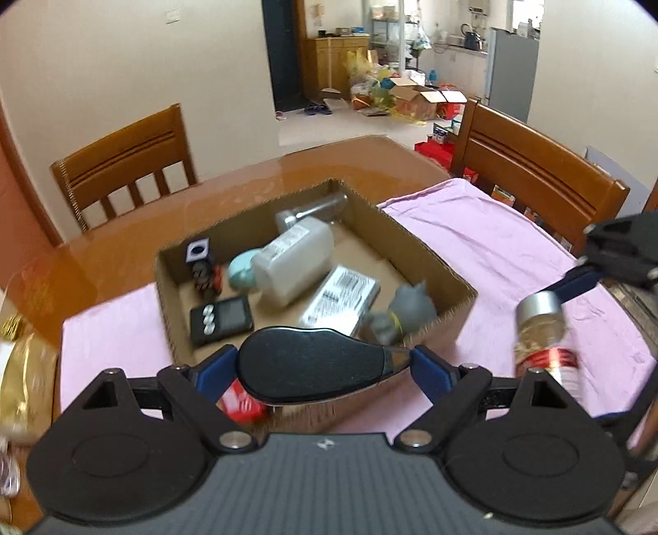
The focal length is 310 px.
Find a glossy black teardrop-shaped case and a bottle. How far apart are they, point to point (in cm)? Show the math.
Glossy black teardrop-shaped case: at (304, 364), depth ≈ 12.9 cm
Bottle: at (542, 346), depth ≈ 14.1 cm
Gap in the image plane ≈ 13.4 cm
Depth gap = 14.1 − 12.9 = 1.2 cm
Total distance = √(gap in the image plane² + depth gap²) = √(13.4² + 1.2²) = 13.5 cm
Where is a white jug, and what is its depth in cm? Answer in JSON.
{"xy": [292, 259], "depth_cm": 29.7}
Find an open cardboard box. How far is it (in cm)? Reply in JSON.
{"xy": [431, 263], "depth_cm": 28.4}
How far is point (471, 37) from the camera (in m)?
3.023
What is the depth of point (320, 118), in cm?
295.8
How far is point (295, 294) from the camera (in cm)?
31.8
